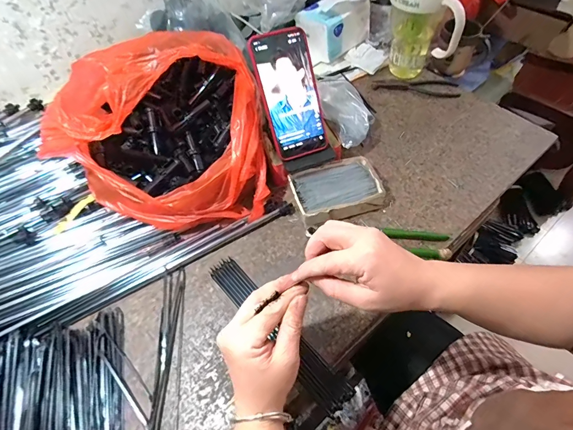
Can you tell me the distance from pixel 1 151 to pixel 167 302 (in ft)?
1.249

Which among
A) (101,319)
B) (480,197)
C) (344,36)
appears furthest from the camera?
(344,36)

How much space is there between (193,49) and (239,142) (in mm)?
140

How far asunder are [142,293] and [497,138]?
0.635 m

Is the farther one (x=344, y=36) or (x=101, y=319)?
(x=344, y=36)

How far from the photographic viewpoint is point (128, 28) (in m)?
0.647

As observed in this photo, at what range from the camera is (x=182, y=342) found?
41.3 cm

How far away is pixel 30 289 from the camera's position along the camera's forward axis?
0.443 m

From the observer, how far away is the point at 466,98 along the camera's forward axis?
0.628 metres

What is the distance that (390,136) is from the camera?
0.587 meters

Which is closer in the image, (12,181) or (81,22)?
(12,181)

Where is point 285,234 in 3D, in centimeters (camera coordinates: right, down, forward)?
(0.1, 2.8, 48.7)

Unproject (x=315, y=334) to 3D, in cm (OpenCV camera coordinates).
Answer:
(3.8, 14.7, 39.9)

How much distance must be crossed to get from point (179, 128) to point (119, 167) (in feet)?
0.323

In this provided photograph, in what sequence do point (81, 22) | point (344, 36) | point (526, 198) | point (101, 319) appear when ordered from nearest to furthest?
point (101, 319)
point (81, 22)
point (344, 36)
point (526, 198)

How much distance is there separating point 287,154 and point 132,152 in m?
0.221

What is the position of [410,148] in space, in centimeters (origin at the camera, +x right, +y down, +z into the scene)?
(22.4, -12.1, 56.7)

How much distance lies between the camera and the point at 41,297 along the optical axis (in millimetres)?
435

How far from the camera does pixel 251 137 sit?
46.5 centimetres

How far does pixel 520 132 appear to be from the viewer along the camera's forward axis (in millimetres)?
576

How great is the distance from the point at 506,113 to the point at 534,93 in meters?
1.002

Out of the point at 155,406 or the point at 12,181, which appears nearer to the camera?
the point at 155,406

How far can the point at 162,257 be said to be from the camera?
0.479 meters
